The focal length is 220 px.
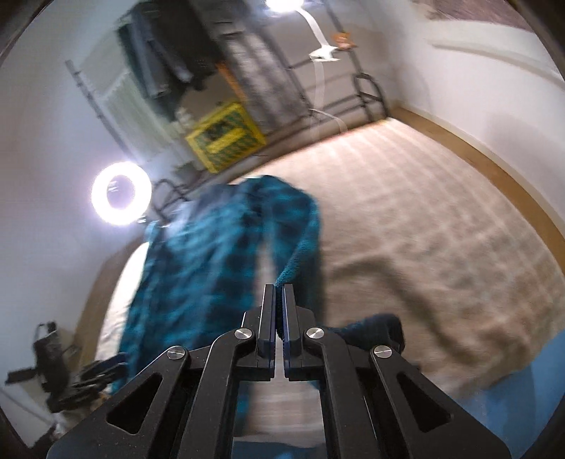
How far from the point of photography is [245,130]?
1.006m

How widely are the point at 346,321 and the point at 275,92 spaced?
0.929 m

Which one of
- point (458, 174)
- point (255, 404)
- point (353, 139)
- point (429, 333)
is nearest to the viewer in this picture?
point (429, 333)

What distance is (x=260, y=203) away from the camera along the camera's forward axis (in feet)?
1.470

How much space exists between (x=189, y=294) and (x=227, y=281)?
4.70 inches

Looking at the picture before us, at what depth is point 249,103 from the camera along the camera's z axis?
2.706 ft

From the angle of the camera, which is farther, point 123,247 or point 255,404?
point 123,247

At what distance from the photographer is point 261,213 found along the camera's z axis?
1.445 feet

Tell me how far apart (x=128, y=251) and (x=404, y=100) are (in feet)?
9.576

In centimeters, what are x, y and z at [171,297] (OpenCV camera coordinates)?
(-24.0, 14.2, 42.9)

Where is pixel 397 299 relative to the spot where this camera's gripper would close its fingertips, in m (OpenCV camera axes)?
(0.139, 0.040, 0.088)

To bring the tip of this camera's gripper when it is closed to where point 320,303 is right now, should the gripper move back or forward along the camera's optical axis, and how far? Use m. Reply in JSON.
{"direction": "forward", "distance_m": 0.139}

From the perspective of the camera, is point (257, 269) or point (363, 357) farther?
point (257, 269)

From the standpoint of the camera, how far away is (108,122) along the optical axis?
3.025ft

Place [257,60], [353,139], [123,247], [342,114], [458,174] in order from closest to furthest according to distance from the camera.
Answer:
[458,174], [353,139], [257,60], [342,114], [123,247]

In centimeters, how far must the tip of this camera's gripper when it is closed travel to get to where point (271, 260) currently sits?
22.9

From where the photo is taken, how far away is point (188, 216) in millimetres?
668

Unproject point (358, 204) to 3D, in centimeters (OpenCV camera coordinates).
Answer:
(13.9, -5.2, 35.5)

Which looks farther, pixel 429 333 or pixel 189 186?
pixel 189 186

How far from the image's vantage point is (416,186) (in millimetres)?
312

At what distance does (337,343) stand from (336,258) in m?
0.243

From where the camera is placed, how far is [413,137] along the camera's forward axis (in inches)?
16.09

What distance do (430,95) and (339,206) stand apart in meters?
1.165

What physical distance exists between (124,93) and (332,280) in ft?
4.600

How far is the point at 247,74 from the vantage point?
0.701 meters

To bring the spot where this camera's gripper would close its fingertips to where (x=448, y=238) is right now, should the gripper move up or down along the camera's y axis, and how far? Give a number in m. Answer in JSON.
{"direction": "up", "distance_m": 0.031}

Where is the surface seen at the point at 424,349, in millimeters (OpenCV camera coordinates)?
(152, 119, 162)
